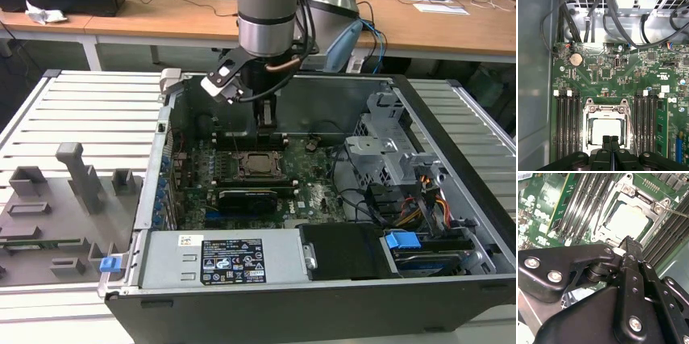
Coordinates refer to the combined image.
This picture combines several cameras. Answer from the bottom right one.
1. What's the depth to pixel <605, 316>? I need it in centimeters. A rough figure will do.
7
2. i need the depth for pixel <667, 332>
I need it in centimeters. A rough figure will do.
7
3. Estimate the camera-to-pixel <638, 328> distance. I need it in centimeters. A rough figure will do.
6
